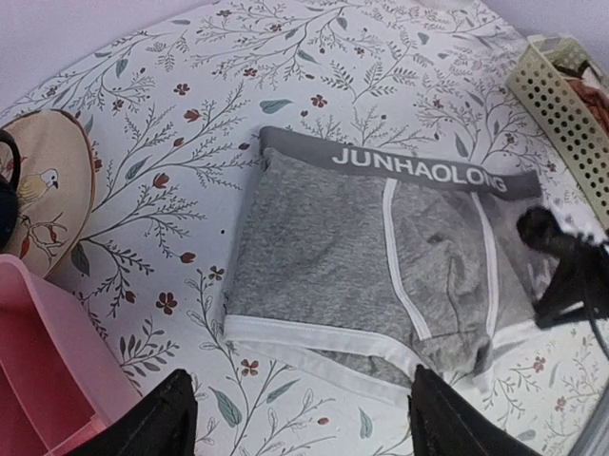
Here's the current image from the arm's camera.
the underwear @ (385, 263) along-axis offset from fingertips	0.154m
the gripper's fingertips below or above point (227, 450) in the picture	above
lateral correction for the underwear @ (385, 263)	right
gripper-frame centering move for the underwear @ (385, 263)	right 0.067m and down 0.051m
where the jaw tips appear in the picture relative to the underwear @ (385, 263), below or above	below
